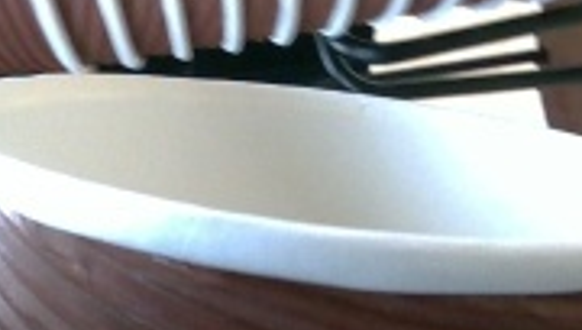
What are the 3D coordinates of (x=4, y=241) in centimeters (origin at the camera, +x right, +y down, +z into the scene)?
(-2.5, 0.7, 5.9)

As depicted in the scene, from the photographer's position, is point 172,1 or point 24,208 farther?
point 172,1

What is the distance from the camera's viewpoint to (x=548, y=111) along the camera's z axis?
33.0 centimetres

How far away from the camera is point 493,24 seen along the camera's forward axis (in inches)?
7.96

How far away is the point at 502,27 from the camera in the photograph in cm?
20.2

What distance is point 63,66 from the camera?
17.6 cm

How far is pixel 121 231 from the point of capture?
0.053 meters

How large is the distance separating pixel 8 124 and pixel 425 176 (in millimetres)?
81

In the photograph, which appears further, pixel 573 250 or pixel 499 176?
pixel 499 176

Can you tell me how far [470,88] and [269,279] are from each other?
0.625 feet

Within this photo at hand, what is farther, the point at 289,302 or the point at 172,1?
the point at 172,1

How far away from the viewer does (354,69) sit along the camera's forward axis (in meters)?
0.220

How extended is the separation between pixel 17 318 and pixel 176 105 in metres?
0.084

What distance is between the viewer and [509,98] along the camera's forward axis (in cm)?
39.7

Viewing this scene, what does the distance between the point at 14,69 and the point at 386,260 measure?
0.148 metres

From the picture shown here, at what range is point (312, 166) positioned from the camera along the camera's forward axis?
0.153m

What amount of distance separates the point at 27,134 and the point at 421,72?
14.9cm

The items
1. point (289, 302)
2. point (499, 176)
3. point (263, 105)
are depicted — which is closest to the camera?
point (289, 302)

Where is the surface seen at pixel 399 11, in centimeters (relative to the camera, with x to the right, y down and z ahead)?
(2.6, -3.7, 17.8)

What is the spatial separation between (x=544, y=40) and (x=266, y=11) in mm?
196

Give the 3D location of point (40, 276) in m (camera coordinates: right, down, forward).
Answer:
(-0.021, 0.009, 0.057)

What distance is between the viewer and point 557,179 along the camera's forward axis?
11.5 centimetres

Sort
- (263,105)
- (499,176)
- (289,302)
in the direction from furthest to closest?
1. (263,105)
2. (499,176)
3. (289,302)
